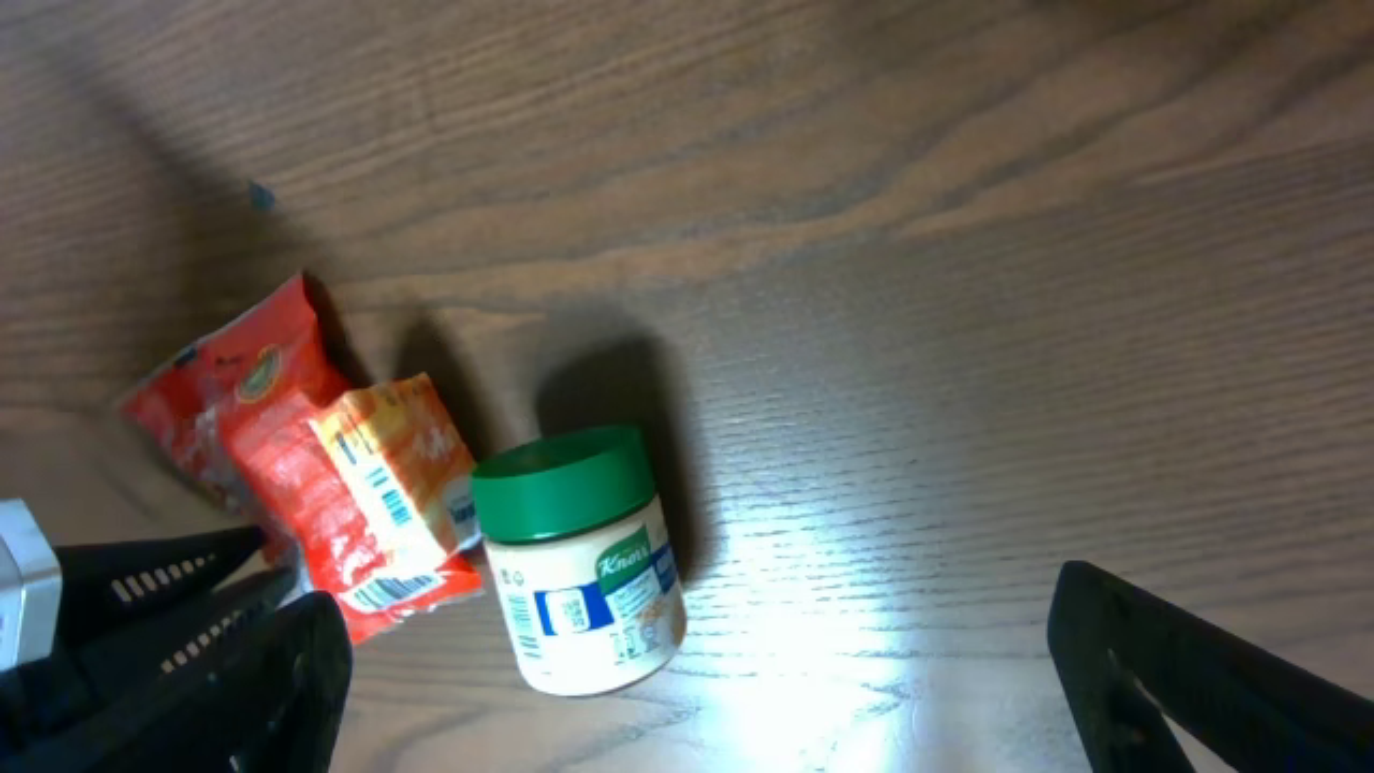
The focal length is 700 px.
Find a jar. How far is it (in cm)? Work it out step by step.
Location: (565, 494)
Edges: (496, 584), (667, 542)
Span in pixels = sqrt((667 - 496)^2 + (584 - 542)^2) = 176 px
Real span: about 6.1 cm
Depth = focal length * real span / span in pixels = 700 * 6.1 / 176 = 24.3 cm
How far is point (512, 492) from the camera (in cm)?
23.4
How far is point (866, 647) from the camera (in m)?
0.276
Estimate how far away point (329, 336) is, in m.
0.319
